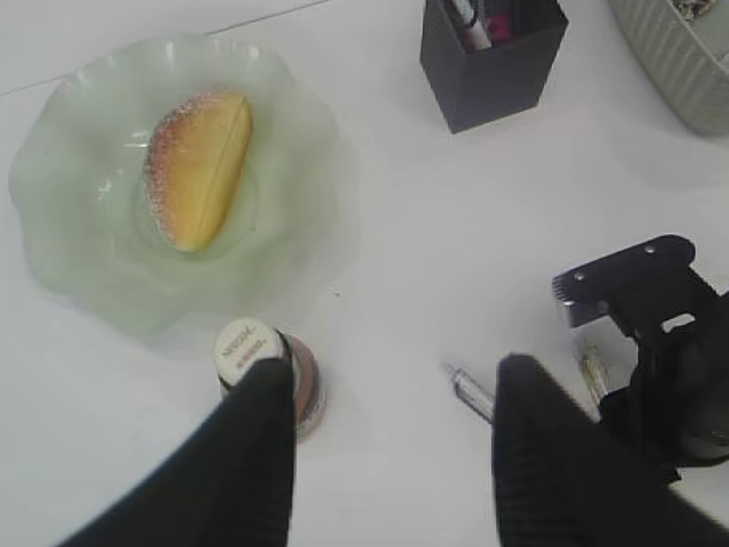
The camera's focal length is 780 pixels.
Let me know the depth of the point at <589, 259>.
Options: 56 cm | 97 cm | 169 cm | 32 cm
-> 56 cm
What's the distance to the point at <539, 66> from the camera position?
Options: 25 cm | 53 cm
-> 53 cm
How far into the scene is the point at <643, 102>, counting from the camera?
Options: 30 cm | 59 cm | 42 cm | 83 cm
-> 59 cm
How far from the camera would you say the point at <8, 249> is?
Options: 57 cm | 35 cm | 93 cm
-> 57 cm
Checking: how far is the point at <326, 444> from my camera right now?
Options: 95 cm | 52 cm
-> 52 cm
